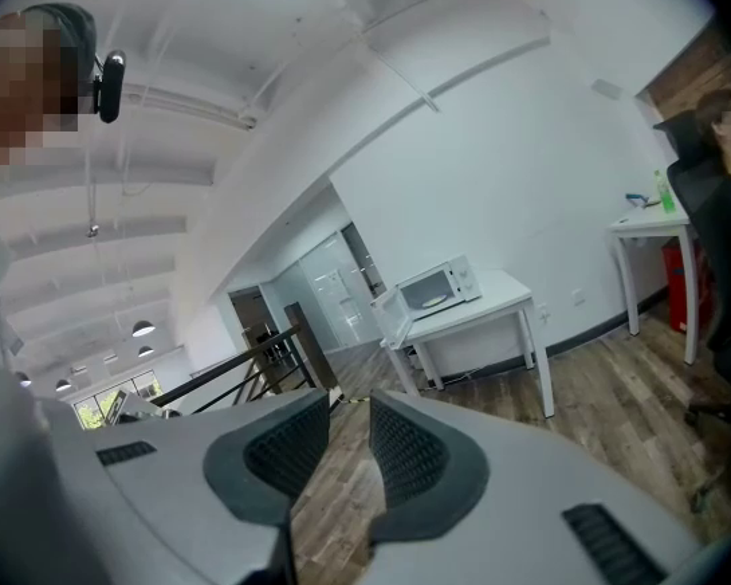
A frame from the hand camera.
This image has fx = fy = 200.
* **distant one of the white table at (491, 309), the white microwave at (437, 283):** the white microwave
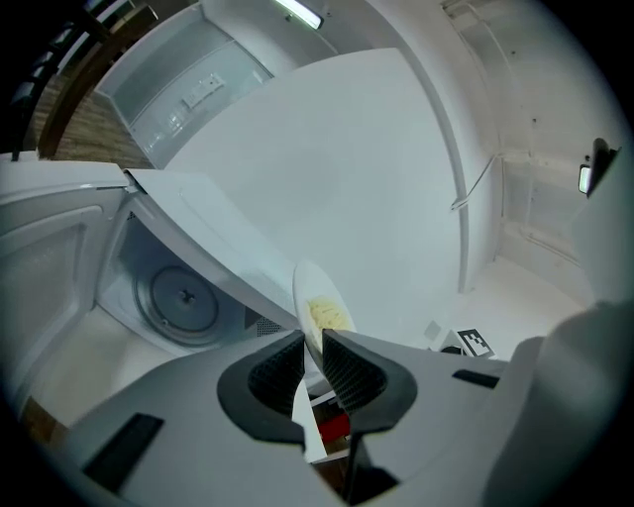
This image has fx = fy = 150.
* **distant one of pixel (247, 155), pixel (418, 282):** pixel (418, 282)
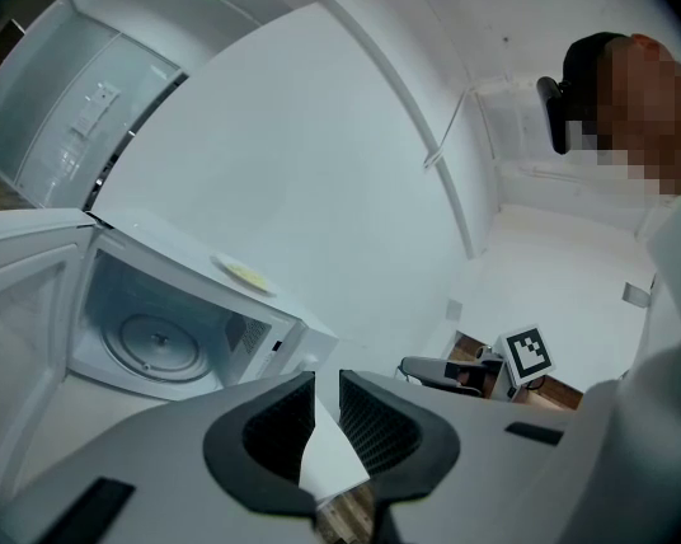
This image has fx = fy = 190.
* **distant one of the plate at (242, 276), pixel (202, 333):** pixel (202, 333)
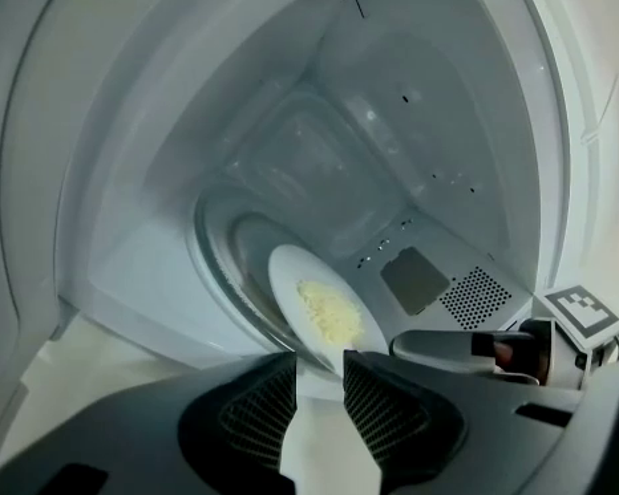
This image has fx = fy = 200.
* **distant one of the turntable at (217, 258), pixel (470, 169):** pixel (470, 169)
